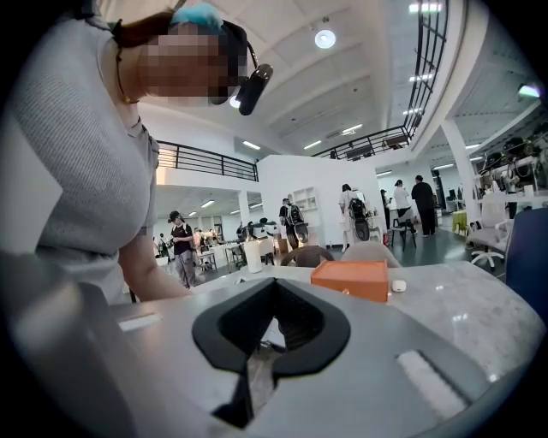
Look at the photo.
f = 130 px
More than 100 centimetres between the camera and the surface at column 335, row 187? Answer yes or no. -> Yes
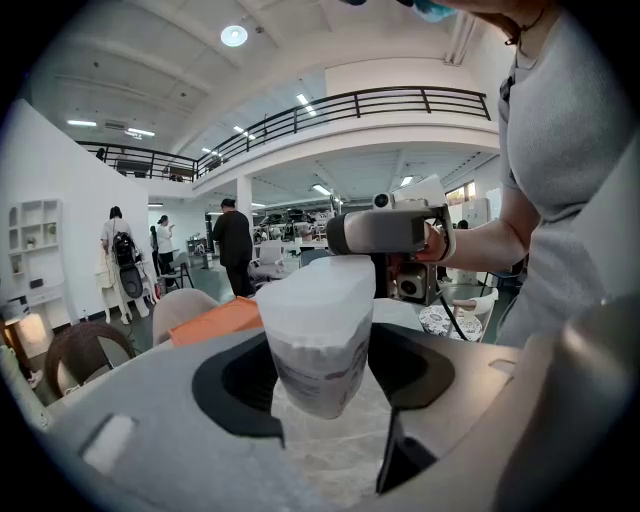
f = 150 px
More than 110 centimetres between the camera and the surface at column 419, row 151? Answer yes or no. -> Yes
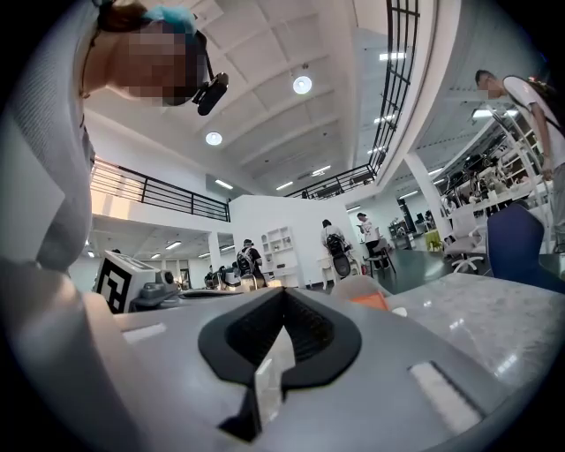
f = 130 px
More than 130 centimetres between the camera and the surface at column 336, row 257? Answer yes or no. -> Yes
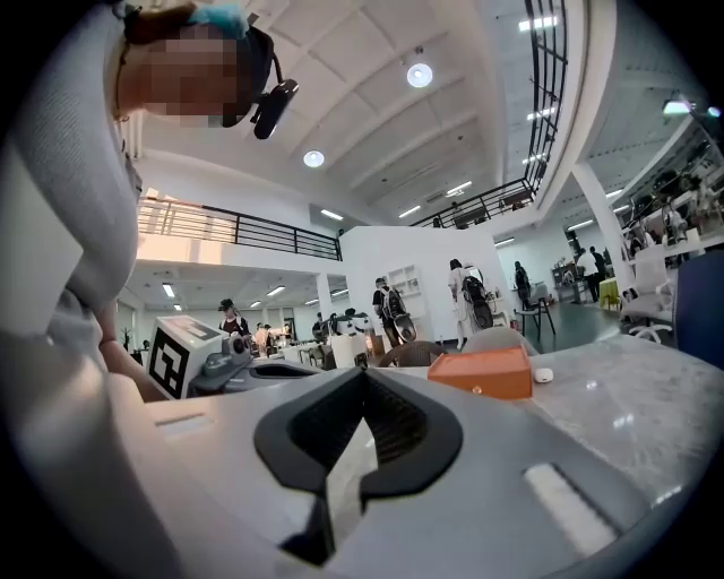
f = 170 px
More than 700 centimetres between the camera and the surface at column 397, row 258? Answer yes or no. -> No
